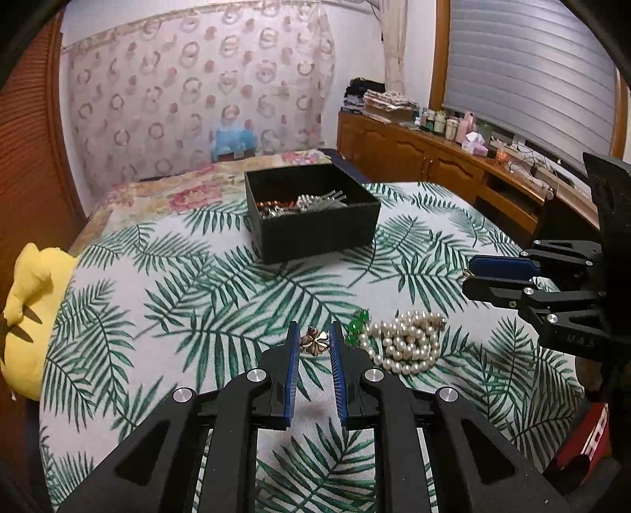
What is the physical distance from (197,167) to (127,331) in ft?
6.65

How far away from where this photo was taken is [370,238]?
10.75 inches

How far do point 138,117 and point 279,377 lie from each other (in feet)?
7.13

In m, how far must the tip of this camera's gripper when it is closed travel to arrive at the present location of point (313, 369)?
0.06

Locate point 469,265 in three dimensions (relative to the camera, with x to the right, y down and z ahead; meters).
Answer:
(0.122, -0.002, 0.164)

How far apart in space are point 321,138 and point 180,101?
1318 millimetres

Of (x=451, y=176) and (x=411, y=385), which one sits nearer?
(x=411, y=385)

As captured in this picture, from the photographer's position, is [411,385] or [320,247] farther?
[320,247]

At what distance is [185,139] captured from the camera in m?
1.57

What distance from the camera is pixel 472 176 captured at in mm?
1039

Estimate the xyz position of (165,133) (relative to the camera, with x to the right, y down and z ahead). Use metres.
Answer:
(-1.201, -1.085, 1.446)

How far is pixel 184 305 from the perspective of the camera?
201mm

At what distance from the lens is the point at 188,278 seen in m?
0.23

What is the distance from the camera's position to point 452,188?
3.903 feet

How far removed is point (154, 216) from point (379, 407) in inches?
43.41

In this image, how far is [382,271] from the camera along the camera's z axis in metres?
0.25

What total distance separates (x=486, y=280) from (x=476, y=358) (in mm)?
90

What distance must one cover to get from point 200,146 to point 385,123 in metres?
1.48

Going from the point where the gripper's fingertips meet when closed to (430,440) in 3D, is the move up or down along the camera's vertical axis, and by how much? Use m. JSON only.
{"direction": "down", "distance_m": 0.021}

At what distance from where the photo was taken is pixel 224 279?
0.23 meters

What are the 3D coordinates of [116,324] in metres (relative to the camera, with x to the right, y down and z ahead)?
(-0.194, 0.055, 0.174)

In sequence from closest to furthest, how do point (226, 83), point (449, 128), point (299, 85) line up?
point (449, 128), point (226, 83), point (299, 85)

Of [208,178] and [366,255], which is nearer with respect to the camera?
[366,255]

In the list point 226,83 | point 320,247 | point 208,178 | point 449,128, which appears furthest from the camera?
point 226,83

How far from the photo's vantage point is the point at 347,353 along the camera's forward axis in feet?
0.31

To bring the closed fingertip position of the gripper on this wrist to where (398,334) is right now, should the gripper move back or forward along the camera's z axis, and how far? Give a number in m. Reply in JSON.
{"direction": "forward", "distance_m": 0.055}

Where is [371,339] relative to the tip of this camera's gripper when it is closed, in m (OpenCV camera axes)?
(0.046, 0.023, 0.060)
